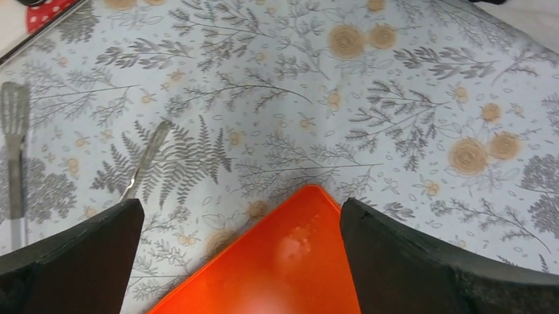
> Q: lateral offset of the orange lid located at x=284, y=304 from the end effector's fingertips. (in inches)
right: 1.8 inches
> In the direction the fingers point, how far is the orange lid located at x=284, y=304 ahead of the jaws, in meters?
~0.039 meters
